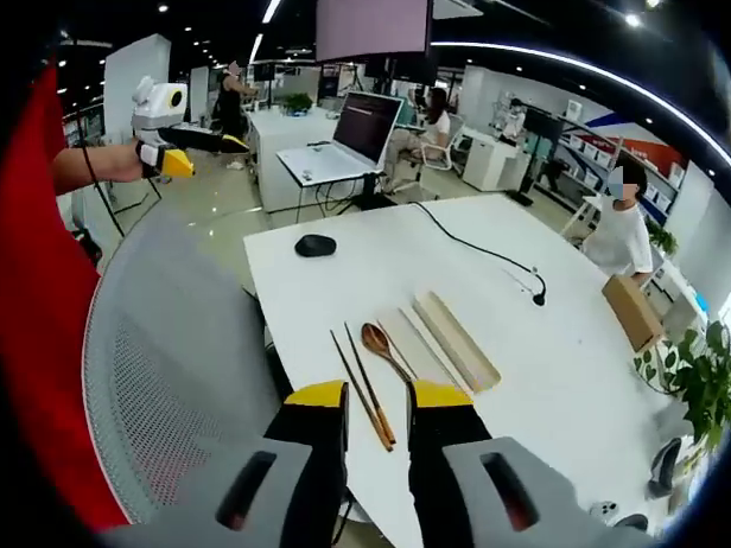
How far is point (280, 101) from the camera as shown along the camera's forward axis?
345.0cm

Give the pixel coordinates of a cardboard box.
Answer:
[633,311]

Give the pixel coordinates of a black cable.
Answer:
(484, 252)

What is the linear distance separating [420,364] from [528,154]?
4892 millimetres

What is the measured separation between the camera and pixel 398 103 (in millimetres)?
629

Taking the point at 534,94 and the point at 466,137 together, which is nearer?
the point at 466,137

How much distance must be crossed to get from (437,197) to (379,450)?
3027 mm

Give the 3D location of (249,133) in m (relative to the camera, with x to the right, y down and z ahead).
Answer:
(-1.569, -1.880, 2.734)

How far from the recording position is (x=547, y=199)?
160.94 inches

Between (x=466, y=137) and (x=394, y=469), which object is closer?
(x=394, y=469)

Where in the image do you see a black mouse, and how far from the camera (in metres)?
[316,244], 0.590 metres

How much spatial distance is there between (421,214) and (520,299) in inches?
17.14

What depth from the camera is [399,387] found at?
372mm

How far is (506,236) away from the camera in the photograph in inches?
31.54

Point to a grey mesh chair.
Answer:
(170, 373)

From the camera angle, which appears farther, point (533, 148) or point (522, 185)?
point (522, 185)

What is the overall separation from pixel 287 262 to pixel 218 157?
4.456m

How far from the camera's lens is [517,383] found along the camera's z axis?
1.246 feet

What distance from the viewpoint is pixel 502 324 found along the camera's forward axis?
491 millimetres

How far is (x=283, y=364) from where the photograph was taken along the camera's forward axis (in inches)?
14.95

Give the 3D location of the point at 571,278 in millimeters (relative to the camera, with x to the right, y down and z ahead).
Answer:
(724, 18, 667)
